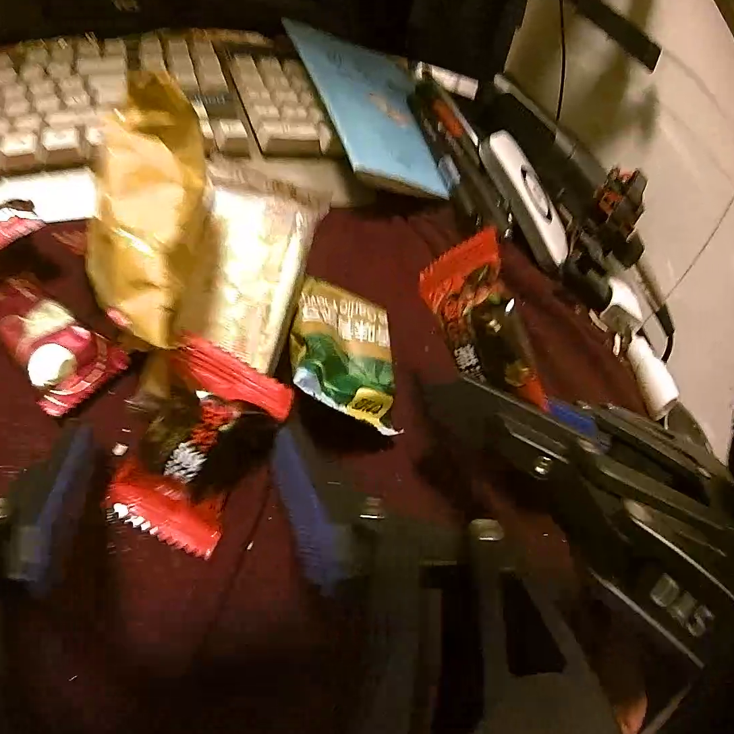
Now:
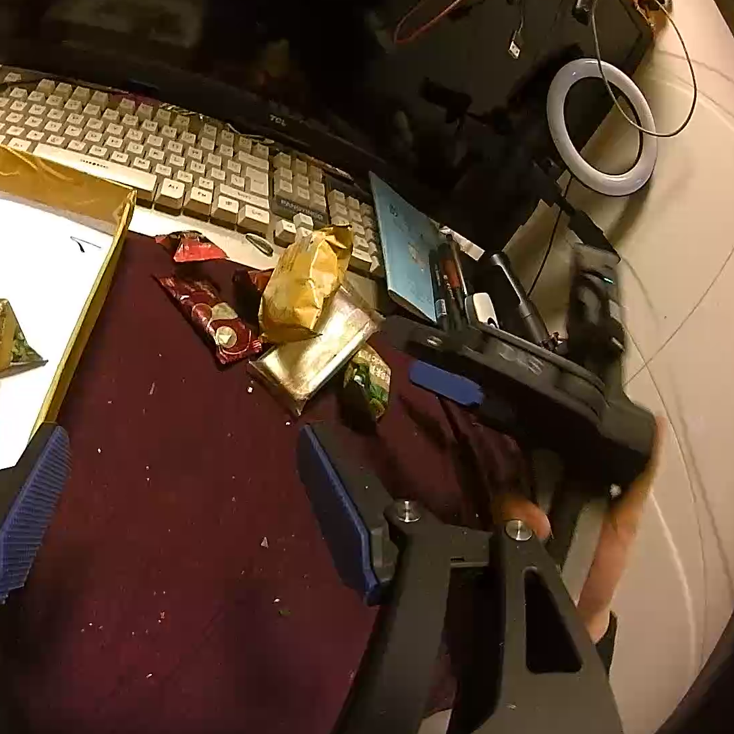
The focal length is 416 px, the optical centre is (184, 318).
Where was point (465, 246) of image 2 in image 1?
[450, 84]
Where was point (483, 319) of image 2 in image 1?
[513, 170]
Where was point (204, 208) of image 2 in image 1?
[28, 159]
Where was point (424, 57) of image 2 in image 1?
out of view
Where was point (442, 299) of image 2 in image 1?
[446, 158]
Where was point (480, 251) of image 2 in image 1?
[473, 85]
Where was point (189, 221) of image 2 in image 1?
[11, 187]
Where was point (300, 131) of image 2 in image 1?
[166, 6]
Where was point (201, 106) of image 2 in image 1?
[27, 33]
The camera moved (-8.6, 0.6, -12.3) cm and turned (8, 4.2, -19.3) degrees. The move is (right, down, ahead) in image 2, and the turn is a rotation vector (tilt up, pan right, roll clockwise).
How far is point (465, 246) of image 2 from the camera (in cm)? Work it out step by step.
In image 1: (450, 84)
Lens distortion: too large to triangulate
Depth ≈ 46.3 cm
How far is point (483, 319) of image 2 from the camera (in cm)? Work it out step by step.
In image 1: (513, 170)
Lens distortion: too large to triangulate
Depth ≈ 33.5 cm
